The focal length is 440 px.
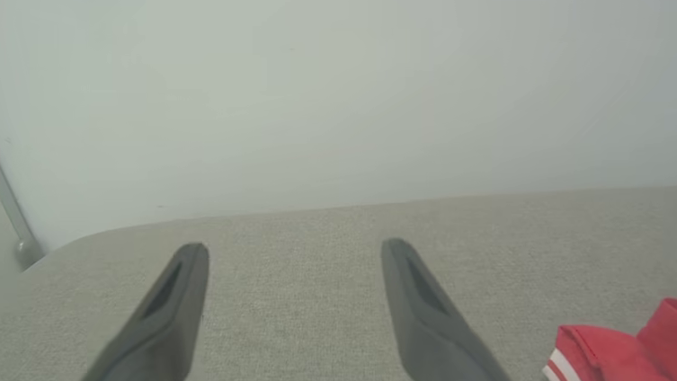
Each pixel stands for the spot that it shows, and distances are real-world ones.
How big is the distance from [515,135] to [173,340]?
66.5 centimetres

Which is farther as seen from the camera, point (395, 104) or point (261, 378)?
point (395, 104)

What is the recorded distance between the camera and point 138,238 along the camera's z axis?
49.9cm

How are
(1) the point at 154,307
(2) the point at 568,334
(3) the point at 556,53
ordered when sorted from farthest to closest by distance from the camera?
(3) the point at 556,53, (2) the point at 568,334, (1) the point at 154,307

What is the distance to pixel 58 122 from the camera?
71.8 cm

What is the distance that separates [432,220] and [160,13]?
0.49 meters

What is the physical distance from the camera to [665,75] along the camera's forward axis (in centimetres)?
62.0

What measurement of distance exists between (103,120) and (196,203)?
0.20 meters

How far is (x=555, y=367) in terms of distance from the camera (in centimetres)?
23.7

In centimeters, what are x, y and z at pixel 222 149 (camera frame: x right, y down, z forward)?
(-18.9, -6.6, 71.5)

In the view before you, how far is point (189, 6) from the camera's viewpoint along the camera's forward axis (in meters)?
0.63

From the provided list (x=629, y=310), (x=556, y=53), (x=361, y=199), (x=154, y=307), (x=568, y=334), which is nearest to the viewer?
(x=154, y=307)

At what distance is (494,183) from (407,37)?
10.20 inches

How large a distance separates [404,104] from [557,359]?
0.48 meters

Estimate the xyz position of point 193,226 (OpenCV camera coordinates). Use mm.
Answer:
(-171, 43, 510)

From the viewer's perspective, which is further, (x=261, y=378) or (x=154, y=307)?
(x=261, y=378)

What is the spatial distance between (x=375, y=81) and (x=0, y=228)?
71.0 centimetres

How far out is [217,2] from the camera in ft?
2.05

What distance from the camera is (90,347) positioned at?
31.1 centimetres

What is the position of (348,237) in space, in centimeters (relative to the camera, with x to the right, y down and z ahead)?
(1.0, 4.7, 43.5)

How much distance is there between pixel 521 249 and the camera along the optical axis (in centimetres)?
37.5

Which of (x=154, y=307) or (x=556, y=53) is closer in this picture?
(x=154, y=307)

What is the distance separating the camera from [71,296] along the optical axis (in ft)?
1.27
